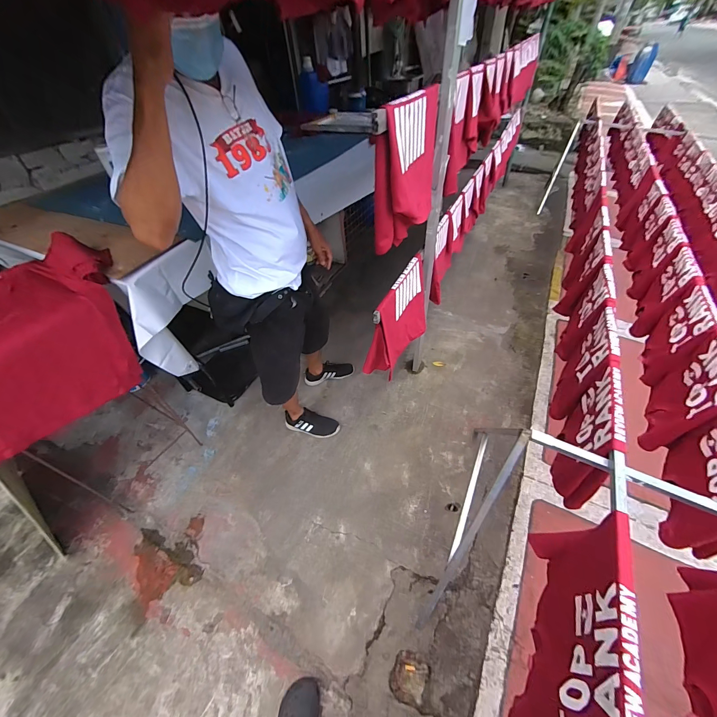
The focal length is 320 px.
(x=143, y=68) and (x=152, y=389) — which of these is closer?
(x=143, y=68)

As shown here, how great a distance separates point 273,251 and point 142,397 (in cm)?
133.3

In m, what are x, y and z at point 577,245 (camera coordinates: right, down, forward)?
(1.127, -0.580, 1.627)

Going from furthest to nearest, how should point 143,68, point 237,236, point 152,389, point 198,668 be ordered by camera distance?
point 152,389, point 198,668, point 237,236, point 143,68

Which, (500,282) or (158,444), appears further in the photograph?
(500,282)

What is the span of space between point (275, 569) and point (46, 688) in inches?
28.18

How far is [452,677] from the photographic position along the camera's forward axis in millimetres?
943

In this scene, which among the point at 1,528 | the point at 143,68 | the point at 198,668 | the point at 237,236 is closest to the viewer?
the point at 143,68

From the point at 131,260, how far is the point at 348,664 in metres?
1.45

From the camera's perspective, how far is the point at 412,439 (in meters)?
1.47

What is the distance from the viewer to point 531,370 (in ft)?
5.54

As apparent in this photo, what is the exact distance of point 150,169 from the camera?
55.2 centimetres

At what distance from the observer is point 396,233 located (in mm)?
908

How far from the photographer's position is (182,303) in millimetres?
1172

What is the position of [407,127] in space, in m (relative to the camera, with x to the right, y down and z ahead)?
(0.121, -0.573, 0.784)

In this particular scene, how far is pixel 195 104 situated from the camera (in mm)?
665

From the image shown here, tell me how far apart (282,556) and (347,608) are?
29.1 centimetres

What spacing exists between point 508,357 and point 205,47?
67.28 inches

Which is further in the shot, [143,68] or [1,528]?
[1,528]

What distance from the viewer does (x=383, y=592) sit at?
3.558 ft

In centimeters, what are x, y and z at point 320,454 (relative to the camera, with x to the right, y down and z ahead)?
(-17.4, 44.4, 145.5)

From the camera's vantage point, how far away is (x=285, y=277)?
37.41 inches

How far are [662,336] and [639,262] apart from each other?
62.5cm
